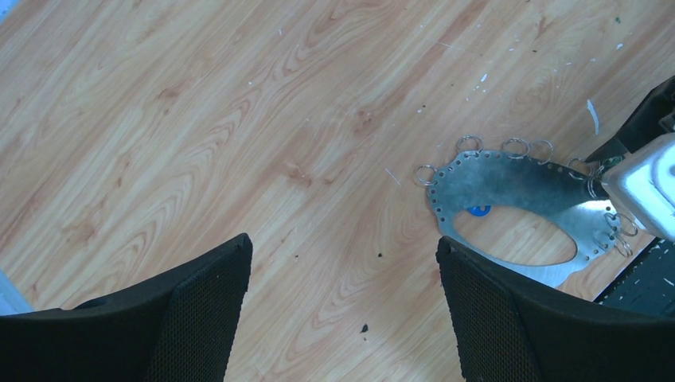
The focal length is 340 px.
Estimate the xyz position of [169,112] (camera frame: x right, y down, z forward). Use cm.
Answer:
(-19.5, -9.2, 38.4)

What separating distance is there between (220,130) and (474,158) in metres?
0.27

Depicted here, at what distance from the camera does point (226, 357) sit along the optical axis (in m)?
0.12

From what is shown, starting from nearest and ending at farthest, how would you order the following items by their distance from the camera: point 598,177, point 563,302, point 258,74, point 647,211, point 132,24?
point 563,302 → point 647,211 → point 598,177 → point 258,74 → point 132,24

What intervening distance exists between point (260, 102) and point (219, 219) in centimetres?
13.3

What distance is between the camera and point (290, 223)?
0.35m

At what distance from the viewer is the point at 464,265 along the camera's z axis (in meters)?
0.12

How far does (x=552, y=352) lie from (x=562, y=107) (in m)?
0.33

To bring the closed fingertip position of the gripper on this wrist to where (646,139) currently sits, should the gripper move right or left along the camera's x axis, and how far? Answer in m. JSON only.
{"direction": "right", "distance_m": 0.186}

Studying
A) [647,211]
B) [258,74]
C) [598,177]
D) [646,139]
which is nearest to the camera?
[647,211]

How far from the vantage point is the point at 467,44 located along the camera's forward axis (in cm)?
34.2

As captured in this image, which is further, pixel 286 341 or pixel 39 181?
pixel 39 181

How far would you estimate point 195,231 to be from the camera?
0.37 m

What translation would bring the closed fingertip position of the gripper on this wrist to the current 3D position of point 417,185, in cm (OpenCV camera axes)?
(7.4, -2.7, 19.0)

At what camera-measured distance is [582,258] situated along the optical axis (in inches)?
12.28

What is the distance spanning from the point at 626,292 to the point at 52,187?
61.3 cm

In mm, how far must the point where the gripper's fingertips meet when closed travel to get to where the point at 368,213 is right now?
197

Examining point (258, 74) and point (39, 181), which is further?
point (39, 181)

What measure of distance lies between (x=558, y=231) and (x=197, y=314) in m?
0.33

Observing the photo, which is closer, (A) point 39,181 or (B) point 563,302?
(B) point 563,302

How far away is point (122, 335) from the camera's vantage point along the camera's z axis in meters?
0.07

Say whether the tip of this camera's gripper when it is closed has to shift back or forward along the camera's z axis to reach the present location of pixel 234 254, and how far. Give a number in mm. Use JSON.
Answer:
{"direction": "back", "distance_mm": 23}

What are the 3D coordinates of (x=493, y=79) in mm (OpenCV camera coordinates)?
(148, -113, 336)

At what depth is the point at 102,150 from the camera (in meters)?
0.39

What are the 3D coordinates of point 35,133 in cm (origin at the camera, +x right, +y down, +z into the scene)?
(-37.1, -7.4, 40.9)

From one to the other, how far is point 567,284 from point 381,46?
29.2 cm

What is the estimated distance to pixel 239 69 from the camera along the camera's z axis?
0.38 meters
